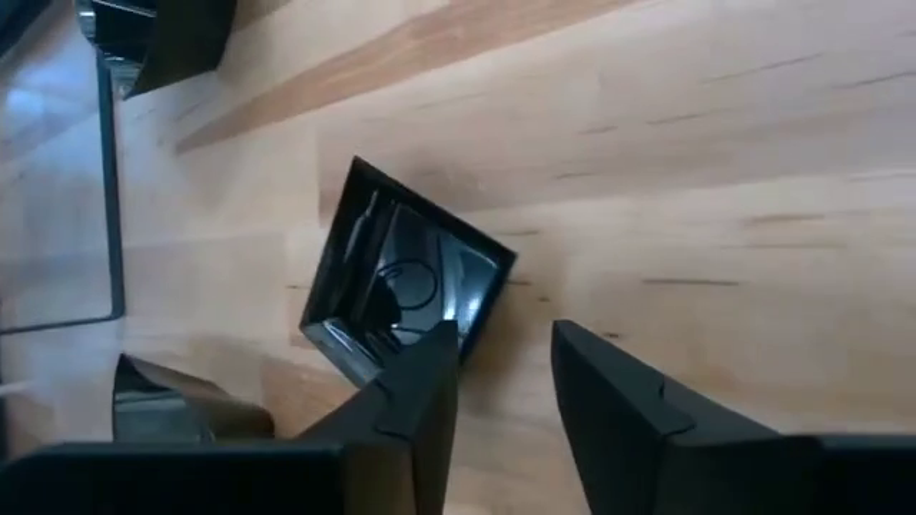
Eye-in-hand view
EE-frame delta to the small square black plate at <411, 272>: 2.5 cm left, then 0.8 cm up, then 2.0 cm forward
